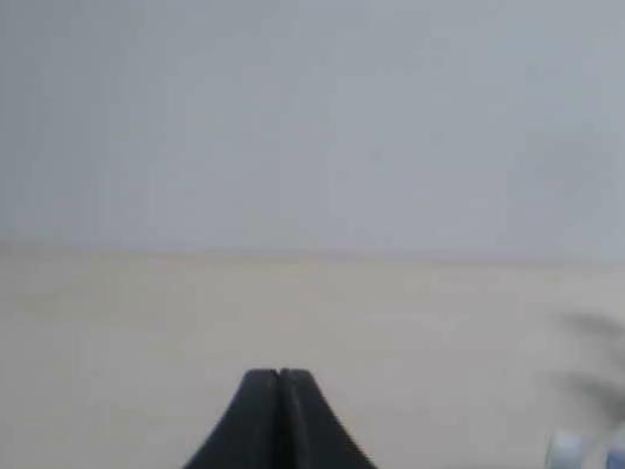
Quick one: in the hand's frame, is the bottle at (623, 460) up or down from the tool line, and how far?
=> Shift 6.8 inches down.
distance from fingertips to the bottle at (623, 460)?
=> It measures 13.3 inches.
